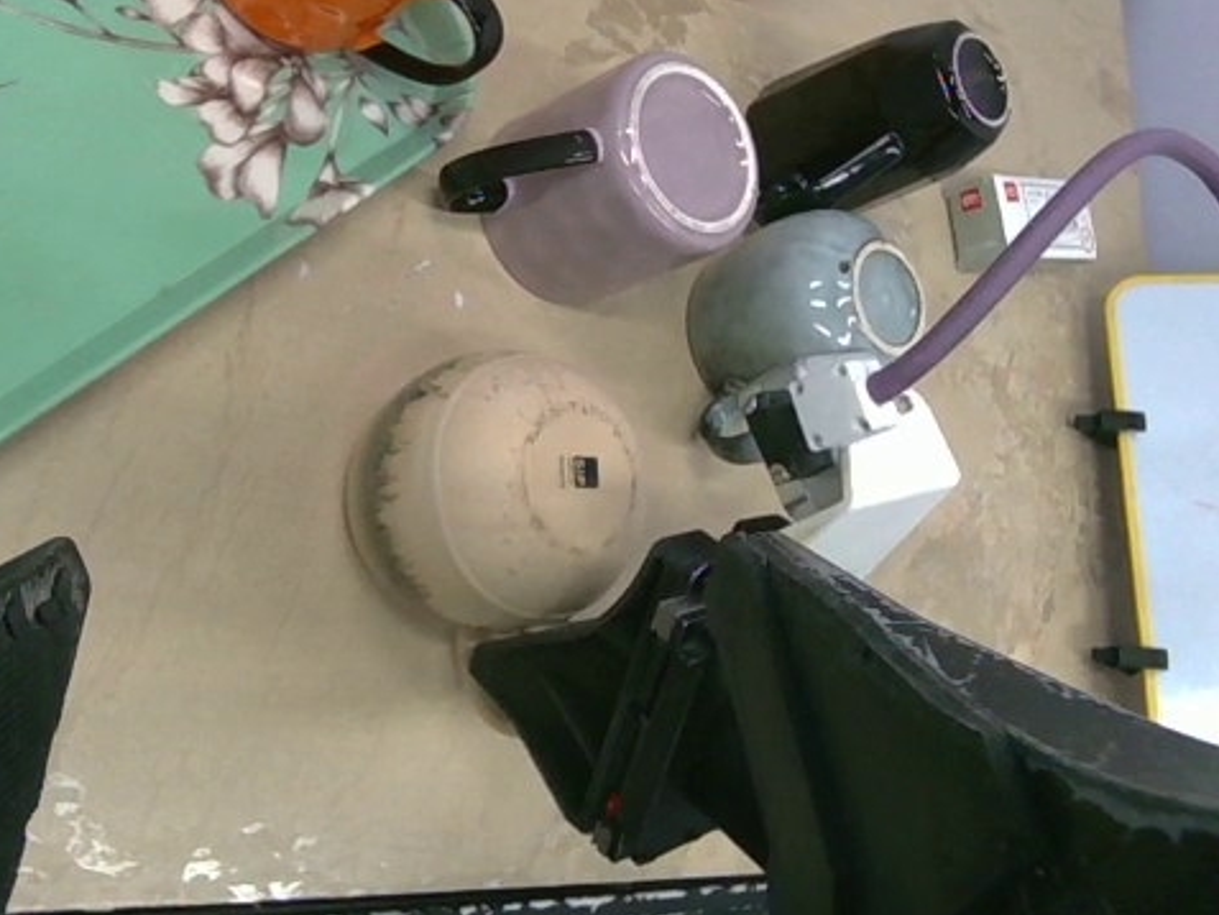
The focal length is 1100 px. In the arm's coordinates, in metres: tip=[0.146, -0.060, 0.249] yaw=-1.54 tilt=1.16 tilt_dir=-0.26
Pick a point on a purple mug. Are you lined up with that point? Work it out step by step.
Purple mug: pixel (609, 185)
Spot straight below the gripper: (17, 604)
Error right in the picture ≈ 0.181 m
Error up in the picture ≈ 0.158 m
Picture right, in the arm's axes = (cos(yaw), sin(yaw)) = (cos(-1.54), sin(-1.54)) = (0.031, -1.000)
Picture up, in the arm's axes = (-sin(yaw), cos(yaw)) = (1.000, 0.031)
Move = error right × picture right + error up × picture up = 0.181 × (0.031, -1.000) + 0.158 × (1.000, 0.031) = (0.164, -0.176) m
New position = tip + move = (0.146, -0.060) + (0.164, -0.176) = (0.310, -0.236) m
Length of the move = √(0.164² + (-0.176)²) = 0.241 m
Lined up (within 0.02 m)? 0.241 ≥ 0.02, so no
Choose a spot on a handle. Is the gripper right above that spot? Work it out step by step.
Handle: pixel (474, 177)
Spot straight below the gripper: (17, 604)
Error right in the picture ≈ 0.143 m
Error up in the picture ≈ 0.165 m
Picture right, in the arm's axes = (cos(yaw), sin(yaw)) = (cos(-1.54), sin(-1.54)) = (0.031, -1.000)
Picture up, in the arm's axes = (-sin(yaw), cos(yaw)) = (1.000, 0.031)
Move = error right × picture right + error up × picture up = 0.143 × (0.031, -1.000) + 0.165 × (1.000, 0.031) = (0.169, -0.138) m
New position = tip + move = (0.146, -0.060) + (0.169, -0.138) = (0.315, -0.198) m
Length of the move = √(0.169² + (-0.138)²) = 0.218 m
Lined up (within 0.02 m)? 0.218 ≥ 0.02, so no
